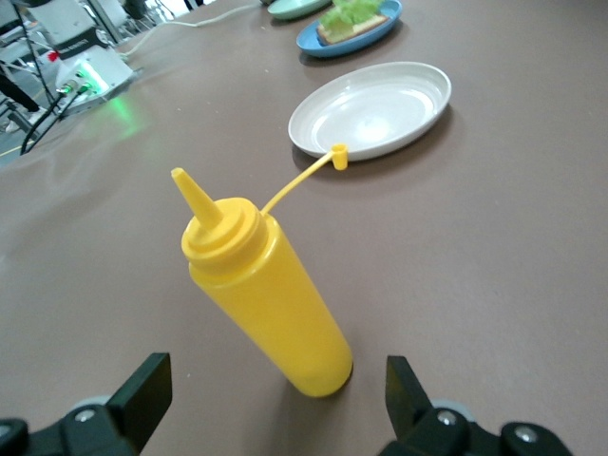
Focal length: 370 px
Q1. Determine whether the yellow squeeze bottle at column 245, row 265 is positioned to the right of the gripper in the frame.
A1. Nope

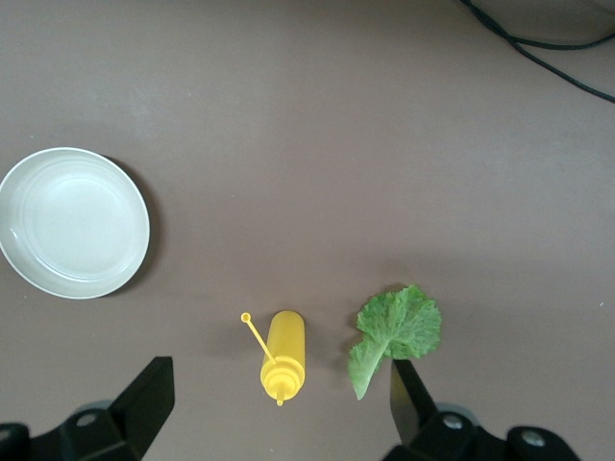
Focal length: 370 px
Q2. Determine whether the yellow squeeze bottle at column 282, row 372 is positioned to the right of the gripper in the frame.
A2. Nope

